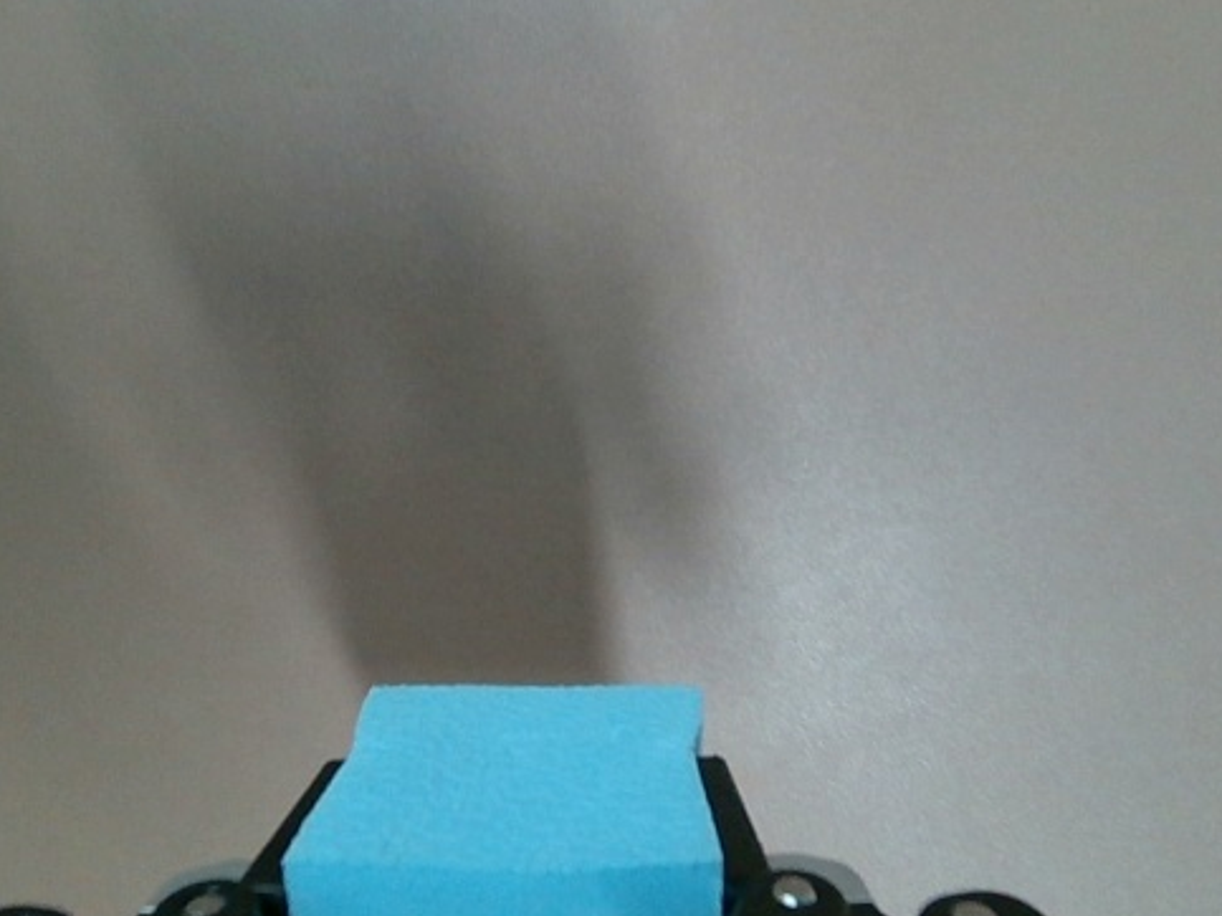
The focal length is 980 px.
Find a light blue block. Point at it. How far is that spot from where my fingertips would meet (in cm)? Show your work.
Where the fingertips would meet: at (525, 798), depth ≈ 16.4 cm
Light blue block: at (502, 869), depth ≈ 11.5 cm
Ahead = object depth - fingertip depth = 11.5 - 16.4 = -4.9 cm
Right of the fingertips ≈ 0.0 cm
Down from the fingertips ≈ -0.9 cm
Total distance = √(ahead² + right² + down²) = √((-4.9)² + 0.0² + (-0.9)²) = 5.0 cm
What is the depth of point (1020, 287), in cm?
24.3
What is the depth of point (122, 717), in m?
0.26
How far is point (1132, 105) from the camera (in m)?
0.24
